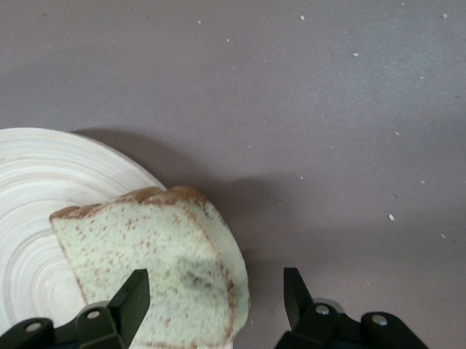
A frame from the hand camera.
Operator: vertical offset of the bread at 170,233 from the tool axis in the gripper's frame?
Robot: Move the gripper 23 mm up.
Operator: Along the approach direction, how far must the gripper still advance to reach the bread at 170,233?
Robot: 11 mm more.
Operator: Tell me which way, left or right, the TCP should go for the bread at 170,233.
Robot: Left!
